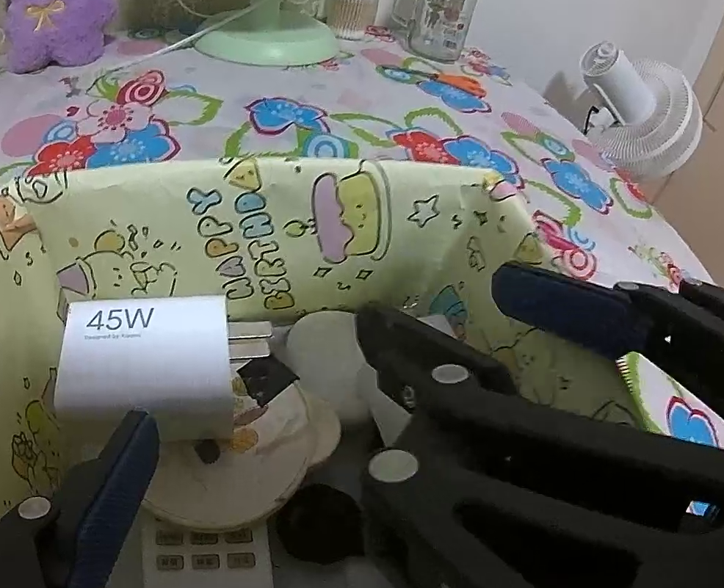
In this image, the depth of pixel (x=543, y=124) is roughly 48 cm.
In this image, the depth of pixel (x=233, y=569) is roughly 12 cm.
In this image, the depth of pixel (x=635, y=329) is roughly 10 cm.
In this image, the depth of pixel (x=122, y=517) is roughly 7 cm.
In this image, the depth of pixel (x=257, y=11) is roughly 42 cm.
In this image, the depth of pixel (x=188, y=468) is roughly 13 cm.
